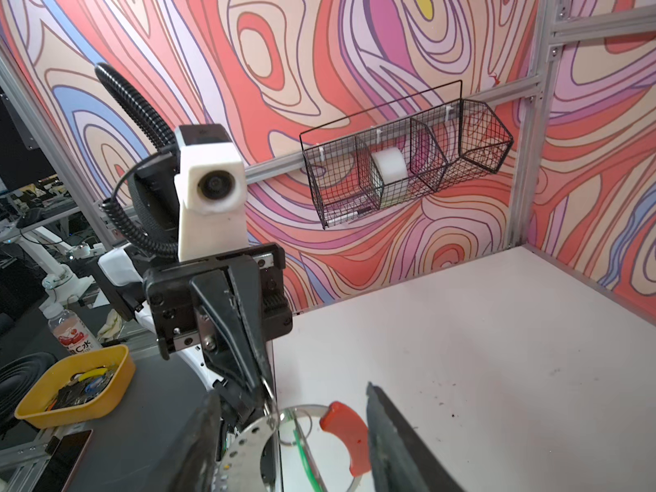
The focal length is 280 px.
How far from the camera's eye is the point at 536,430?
0.48m

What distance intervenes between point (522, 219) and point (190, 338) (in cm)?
90.8

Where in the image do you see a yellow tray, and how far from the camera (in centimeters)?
(77,388), 61.5 centimeters

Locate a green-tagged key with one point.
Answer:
(305,451)

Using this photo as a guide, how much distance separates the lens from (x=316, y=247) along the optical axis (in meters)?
0.76

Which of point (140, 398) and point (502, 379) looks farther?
point (140, 398)

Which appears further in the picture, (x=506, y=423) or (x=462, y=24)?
(x=462, y=24)

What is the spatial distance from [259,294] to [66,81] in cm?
63.7

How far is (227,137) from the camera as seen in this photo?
15.5 cm

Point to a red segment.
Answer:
(350, 435)

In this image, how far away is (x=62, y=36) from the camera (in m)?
0.43

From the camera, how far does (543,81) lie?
672 mm

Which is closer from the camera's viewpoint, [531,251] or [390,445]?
[390,445]

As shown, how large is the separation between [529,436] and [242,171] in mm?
567

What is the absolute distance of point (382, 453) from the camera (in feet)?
0.27

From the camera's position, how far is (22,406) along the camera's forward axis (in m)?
0.55

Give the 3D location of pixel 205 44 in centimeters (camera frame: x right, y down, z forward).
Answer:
(-23.5, -36.1, 49.8)

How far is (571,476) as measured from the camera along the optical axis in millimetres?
428

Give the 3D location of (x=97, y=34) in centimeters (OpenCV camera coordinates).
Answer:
(-42.0, -36.3, 44.7)

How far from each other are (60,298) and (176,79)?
0.99 m
